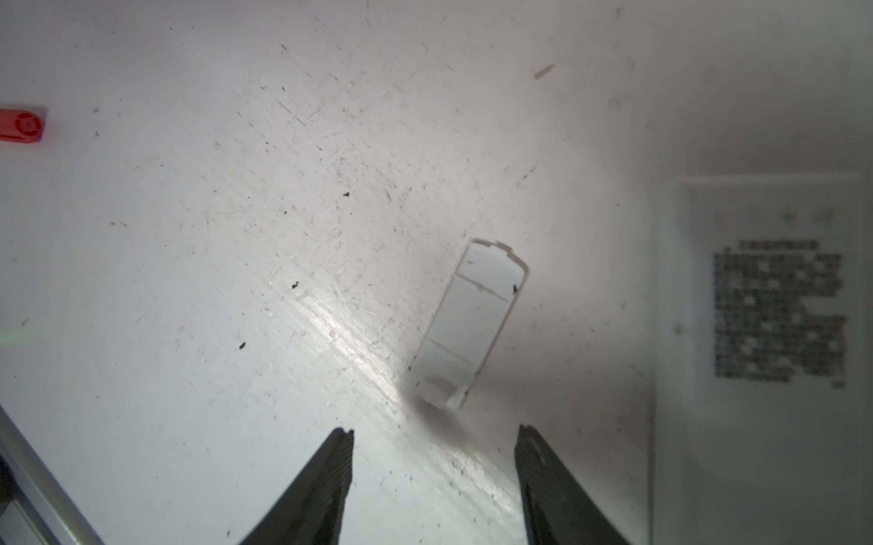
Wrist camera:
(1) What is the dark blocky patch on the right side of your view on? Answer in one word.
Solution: Container
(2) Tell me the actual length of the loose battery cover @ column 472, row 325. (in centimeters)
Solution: ~6.6 centimetres.
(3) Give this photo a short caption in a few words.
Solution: Small white piece on a scuffed surface
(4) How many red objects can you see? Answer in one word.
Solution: One
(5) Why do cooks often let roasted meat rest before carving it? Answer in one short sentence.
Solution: Resting helps the meat keep more of its juices when it is cut.
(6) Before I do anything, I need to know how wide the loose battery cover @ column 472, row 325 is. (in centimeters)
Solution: ~2.5 centimetres.
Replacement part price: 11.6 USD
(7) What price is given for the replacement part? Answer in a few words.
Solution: 11.6 USD
